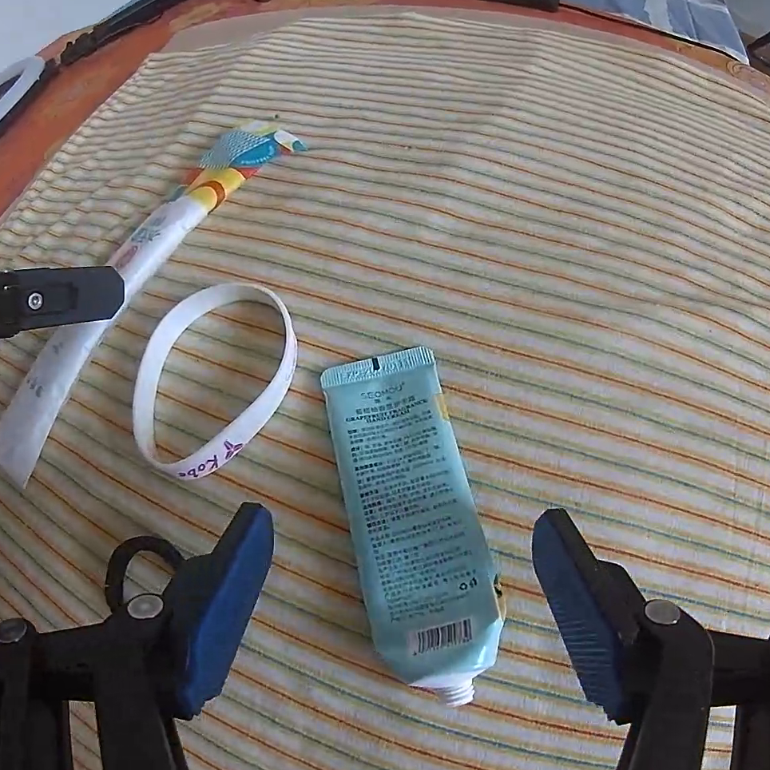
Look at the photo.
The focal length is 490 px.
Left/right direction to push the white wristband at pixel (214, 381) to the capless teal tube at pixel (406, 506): right.
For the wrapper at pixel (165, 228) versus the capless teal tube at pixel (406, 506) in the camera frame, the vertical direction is up.
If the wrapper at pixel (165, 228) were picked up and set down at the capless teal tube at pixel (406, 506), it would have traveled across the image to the right.
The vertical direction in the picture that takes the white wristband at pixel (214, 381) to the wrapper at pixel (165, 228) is up.
